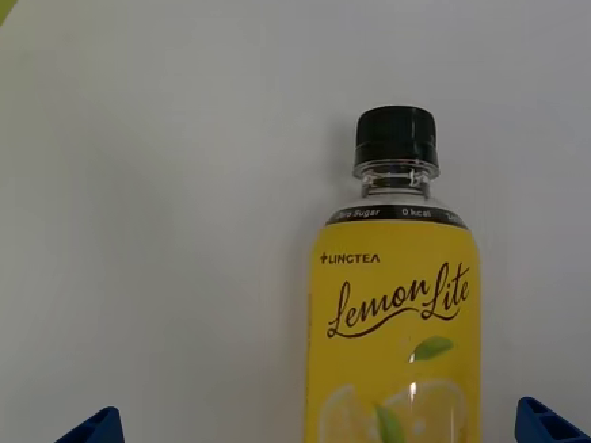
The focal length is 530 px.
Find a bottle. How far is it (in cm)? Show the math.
Location: (395, 426)
Endpoints: (307, 401), (479, 402)
Size in pixels = sqrt((479 - 307)**2 + (402 - 401)**2) = 172 px
Physical size ~ 5.8 cm
Distance from the camera = focal length * physical size / size in pixels = 530 * 5.8 / 172 = 17.9 cm
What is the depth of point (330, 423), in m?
0.174
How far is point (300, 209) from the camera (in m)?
0.234
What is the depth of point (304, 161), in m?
0.237
